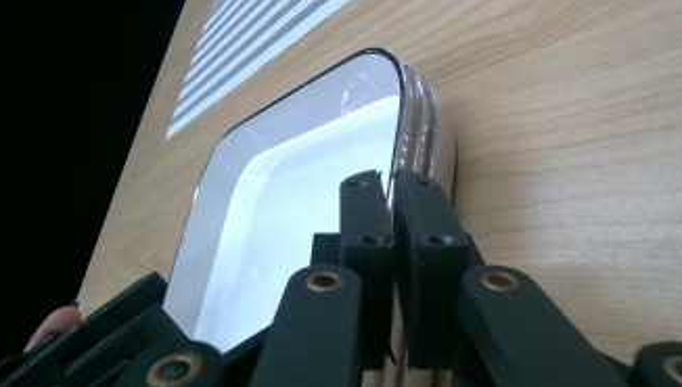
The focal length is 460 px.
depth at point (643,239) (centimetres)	9
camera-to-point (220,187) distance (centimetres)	23
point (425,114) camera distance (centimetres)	12
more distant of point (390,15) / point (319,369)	point (390,15)
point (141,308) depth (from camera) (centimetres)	21
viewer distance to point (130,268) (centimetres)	42
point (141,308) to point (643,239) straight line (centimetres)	20
